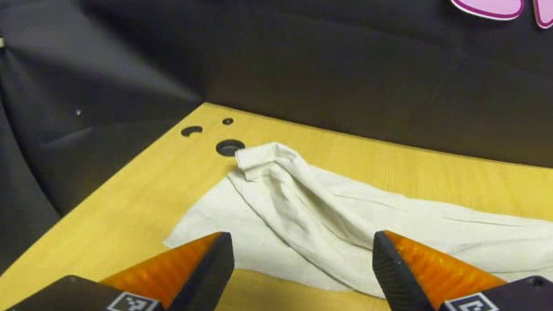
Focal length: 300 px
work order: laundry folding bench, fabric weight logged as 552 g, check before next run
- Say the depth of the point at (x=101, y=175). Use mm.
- 685 millimetres
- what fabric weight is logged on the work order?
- the fabric weight is logged as 552 g.
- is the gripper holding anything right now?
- no, nothing between the fingers
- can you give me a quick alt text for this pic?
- an open gripper with orange and black fingers reaches toward rumpled off-white fabric on a light wooden surface.
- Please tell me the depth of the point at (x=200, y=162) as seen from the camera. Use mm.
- 509 millimetres
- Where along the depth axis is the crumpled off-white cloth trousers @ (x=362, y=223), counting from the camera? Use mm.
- 347 millimetres
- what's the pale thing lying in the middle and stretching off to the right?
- a piece of off-white fabric
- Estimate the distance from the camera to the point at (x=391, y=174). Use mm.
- 498 millimetres
